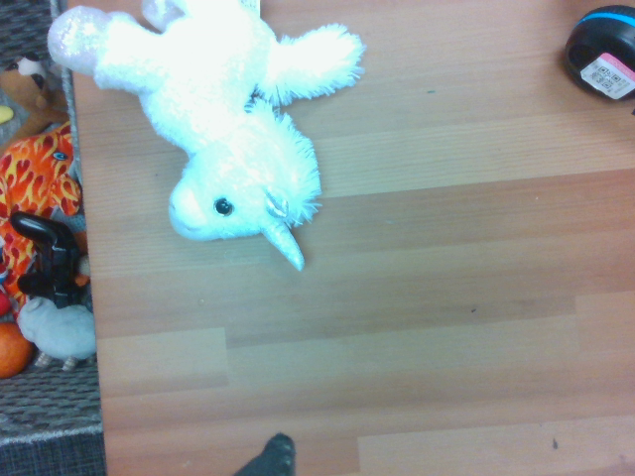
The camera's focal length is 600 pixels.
Please report the distance between the lens and the surface at x=225, y=273. Tell me briefly. The surface at x=225, y=273 sits about 43.0 centimetres away.
What's the distance from my viewpoint to the surface at x=551, y=223? Tell me briefly. The camera is 42.9 centimetres from the surface at x=551, y=223.
Measure how far the surface at x=328, y=359 and the surface at x=225, y=273 are from each other. Tell me briefly. I'd say 9.6 centimetres.
